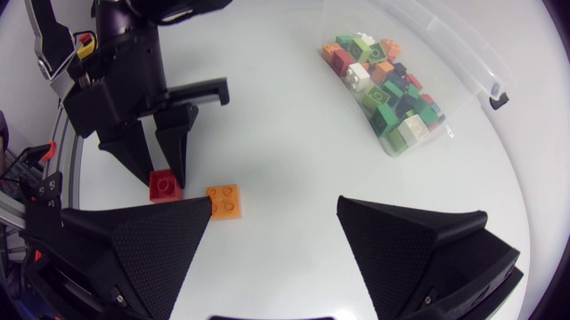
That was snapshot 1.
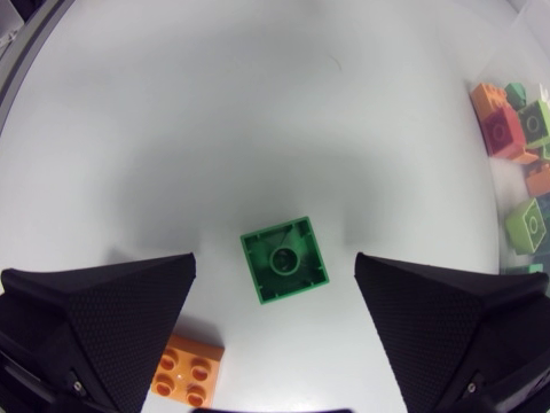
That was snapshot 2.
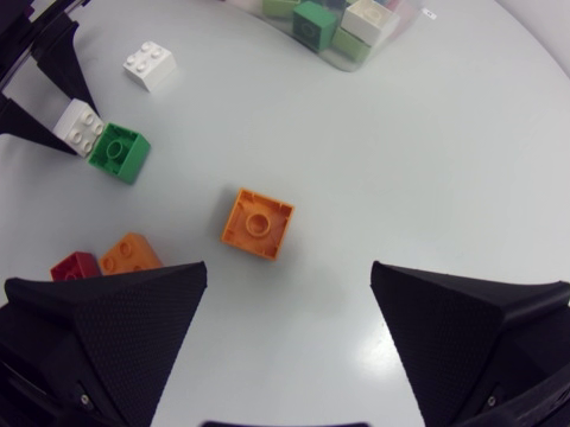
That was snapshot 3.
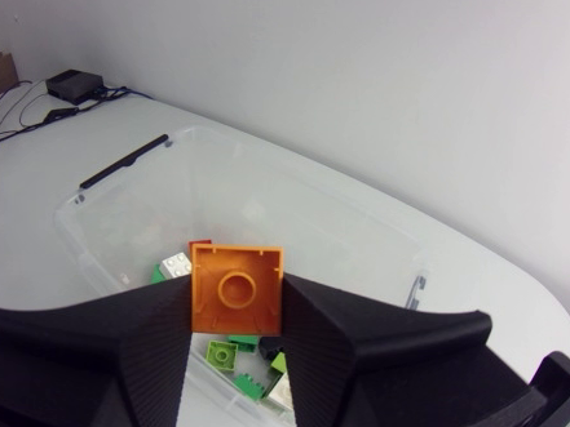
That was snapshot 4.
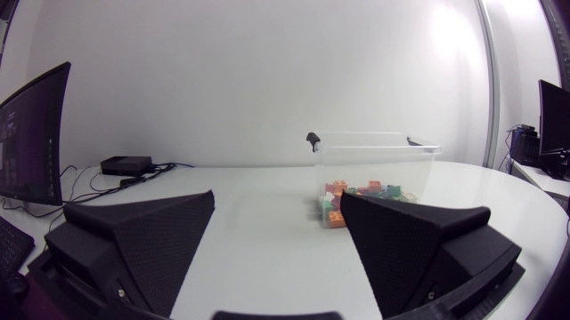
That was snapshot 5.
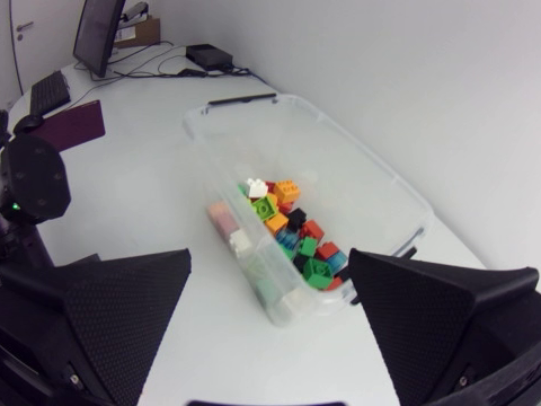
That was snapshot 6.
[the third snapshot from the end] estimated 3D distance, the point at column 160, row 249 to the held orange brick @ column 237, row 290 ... 292 millimetres
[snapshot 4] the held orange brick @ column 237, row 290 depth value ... 97 millimetres
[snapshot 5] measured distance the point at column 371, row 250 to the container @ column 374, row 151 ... 283 millimetres
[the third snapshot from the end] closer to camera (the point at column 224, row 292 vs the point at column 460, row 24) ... the point at column 224, row 292
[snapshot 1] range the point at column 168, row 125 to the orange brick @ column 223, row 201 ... 87 millimetres
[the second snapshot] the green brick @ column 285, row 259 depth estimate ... 116 millimetres
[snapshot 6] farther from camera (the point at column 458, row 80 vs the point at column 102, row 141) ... the point at column 102, row 141
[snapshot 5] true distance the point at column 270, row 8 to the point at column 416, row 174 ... 770 millimetres
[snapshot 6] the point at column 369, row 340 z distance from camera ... 306 millimetres
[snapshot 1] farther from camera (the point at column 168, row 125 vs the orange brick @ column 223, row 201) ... the orange brick @ column 223, row 201
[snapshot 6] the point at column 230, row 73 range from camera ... 857 millimetres
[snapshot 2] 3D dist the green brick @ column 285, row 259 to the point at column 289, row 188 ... 42 millimetres
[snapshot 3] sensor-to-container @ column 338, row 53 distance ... 176 millimetres
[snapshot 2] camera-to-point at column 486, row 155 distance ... 157 millimetres
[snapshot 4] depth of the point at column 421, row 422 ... 29 millimetres
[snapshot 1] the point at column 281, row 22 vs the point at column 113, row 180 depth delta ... 186 millimetres
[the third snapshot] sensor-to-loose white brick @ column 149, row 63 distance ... 163 millimetres
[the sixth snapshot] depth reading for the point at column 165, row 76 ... 796 millimetres
